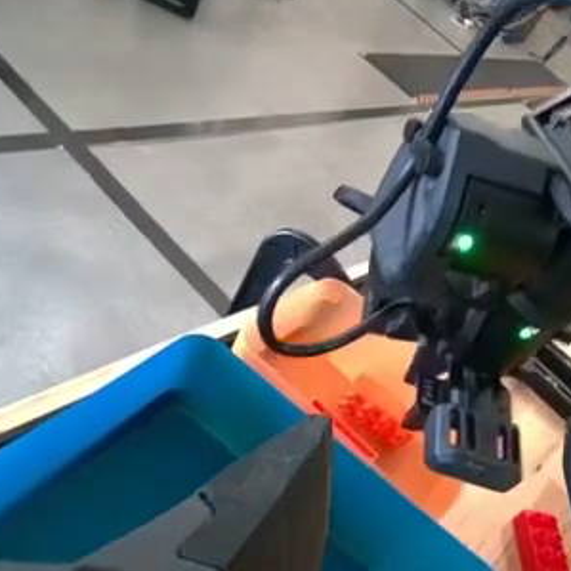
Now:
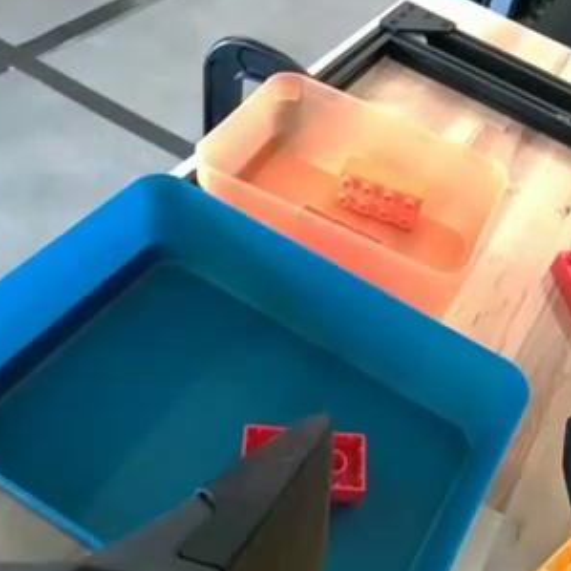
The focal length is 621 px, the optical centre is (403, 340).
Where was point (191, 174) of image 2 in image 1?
[226, 339]
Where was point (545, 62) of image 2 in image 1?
hidden
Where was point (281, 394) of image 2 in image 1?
out of view
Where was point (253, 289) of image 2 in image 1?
hidden
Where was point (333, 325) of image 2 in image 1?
hidden
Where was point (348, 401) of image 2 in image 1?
out of view
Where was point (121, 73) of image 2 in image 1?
[157, 184]
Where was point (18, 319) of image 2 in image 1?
[28, 440]
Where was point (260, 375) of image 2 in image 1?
hidden
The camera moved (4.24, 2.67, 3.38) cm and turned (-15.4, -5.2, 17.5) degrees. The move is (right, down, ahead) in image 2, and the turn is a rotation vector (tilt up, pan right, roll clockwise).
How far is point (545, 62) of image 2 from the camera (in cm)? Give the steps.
Same point in image 1: hidden, so can't triangulate
Depth by eye ~ 67.5 cm
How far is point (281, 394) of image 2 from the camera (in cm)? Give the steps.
Same point in image 1: out of view, so can't triangulate
Depth by eye ~ 37.1 cm
